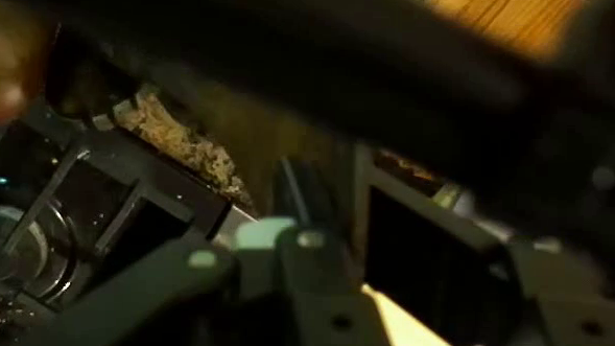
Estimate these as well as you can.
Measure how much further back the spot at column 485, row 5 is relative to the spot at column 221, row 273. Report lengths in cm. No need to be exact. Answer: 151 cm
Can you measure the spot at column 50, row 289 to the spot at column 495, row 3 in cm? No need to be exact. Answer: 123 cm
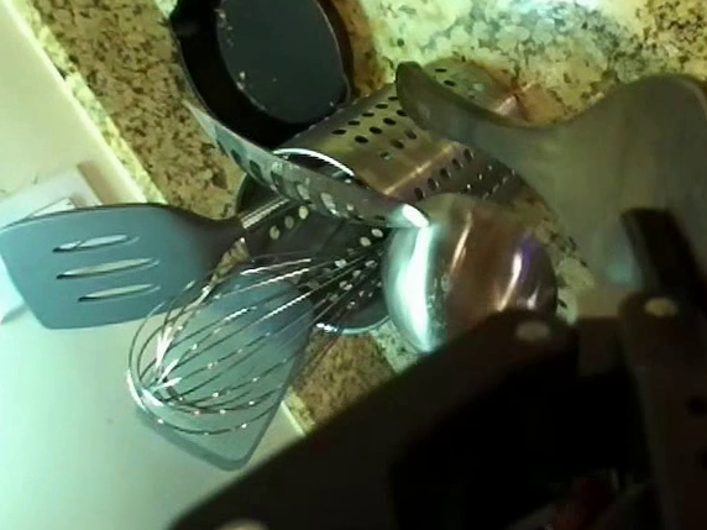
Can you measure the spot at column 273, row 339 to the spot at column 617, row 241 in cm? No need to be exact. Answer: 40 cm
